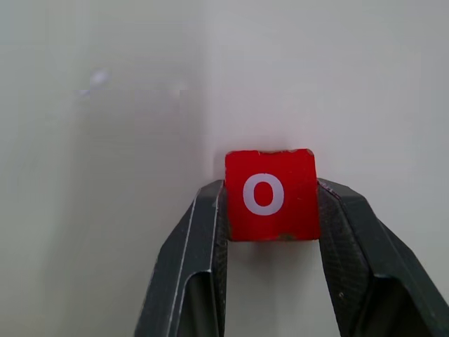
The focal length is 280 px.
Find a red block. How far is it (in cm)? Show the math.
Position in the image: (271, 186)
Opposite edges: (271, 151), (273, 239)
Span in pixels = sqrt((273 - 271)^2 + (239 - 151)^2) = 88 px
True span: about 3.0 cm
Distance from the camera = focal length * true span / span in pixels = 280 * 3.0 / 88 = 9.5 cm
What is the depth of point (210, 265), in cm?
6.1
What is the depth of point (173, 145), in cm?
11.0
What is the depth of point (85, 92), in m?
0.115
